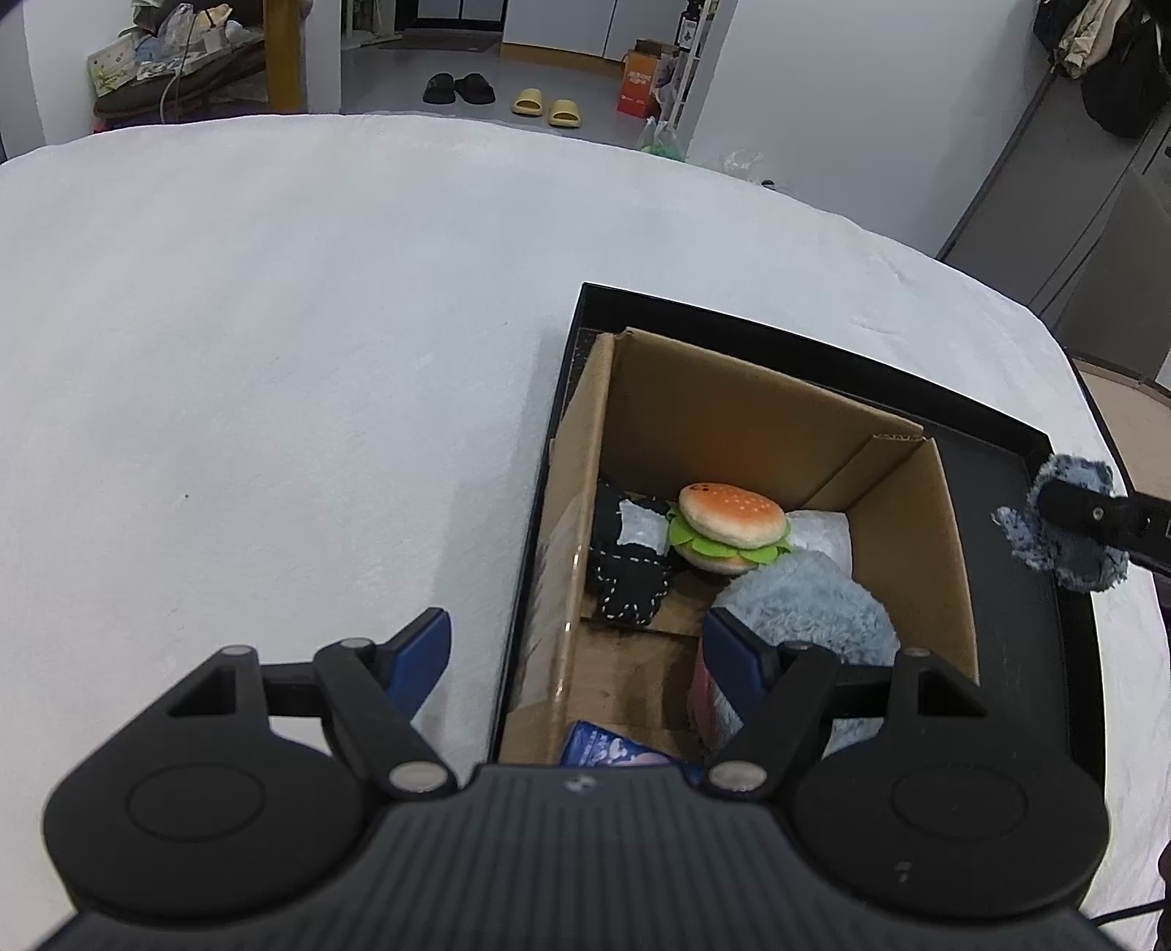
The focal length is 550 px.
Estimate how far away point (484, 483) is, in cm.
26.1
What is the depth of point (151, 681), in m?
0.175
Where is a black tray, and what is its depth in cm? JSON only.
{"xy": [1034, 628], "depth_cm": 26.8}
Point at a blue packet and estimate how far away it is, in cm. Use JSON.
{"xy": [591, 744], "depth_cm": 17.0}
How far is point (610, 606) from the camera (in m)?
0.208
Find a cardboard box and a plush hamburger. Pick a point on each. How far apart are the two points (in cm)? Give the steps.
Cardboard box: at (648, 57), depth ≈ 147.7 cm
Plush hamburger: at (725, 529), depth ≈ 20.1 cm
Offset in the image plane ≈ 153.0 cm
Depth offset = 147.7 − 20.1 = 127.6 cm
Total distance = √(offset in the image plane² + depth offset²) = √(153.0² + 127.6²) = 199.2 cm
